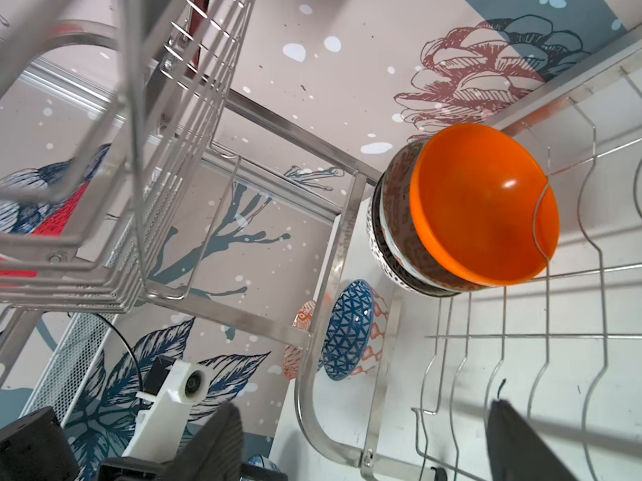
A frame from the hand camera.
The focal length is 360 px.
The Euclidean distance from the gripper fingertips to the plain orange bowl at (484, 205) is 21 centimetres.
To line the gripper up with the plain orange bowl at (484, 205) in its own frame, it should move 9 centimetres to the right and 3 centimetres down.
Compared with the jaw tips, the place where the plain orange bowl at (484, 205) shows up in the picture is higher.
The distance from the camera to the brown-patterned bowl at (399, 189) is 26 centimetres.
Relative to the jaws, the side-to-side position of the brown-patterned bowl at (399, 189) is 3 centimetres to the right.
